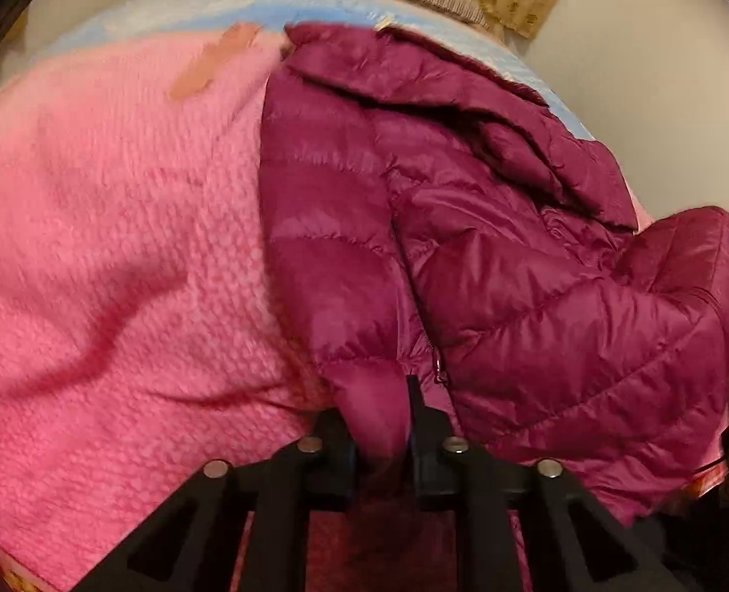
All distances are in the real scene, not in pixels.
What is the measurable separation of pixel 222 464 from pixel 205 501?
0.013 meters

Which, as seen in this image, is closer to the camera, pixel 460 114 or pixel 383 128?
pixel 383 128

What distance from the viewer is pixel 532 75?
0.732 metres

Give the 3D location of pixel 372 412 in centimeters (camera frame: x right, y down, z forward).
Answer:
(0.2, 3.3, 8.2)

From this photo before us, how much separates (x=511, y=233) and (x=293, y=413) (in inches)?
5.97

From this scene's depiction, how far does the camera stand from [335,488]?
6.5cm

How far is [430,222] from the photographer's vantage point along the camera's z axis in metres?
0.150

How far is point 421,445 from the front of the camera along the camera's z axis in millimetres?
77

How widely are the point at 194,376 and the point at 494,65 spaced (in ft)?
2.761

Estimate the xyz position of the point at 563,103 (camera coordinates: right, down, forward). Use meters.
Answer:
(0.607, -0.604, 0.667)

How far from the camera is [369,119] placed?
7.40 inches

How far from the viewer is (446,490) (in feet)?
0.205

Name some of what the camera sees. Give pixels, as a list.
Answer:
- bed blanket (99, 260)
- magenta quilted puffer jacket (501, 240)

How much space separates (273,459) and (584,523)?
80mm

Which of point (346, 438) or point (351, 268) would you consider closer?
point (346, 438)

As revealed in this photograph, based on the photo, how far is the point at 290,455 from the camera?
0.071m

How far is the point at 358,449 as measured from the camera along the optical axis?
80 mm

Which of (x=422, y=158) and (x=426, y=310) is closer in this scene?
(x=426, y=310)
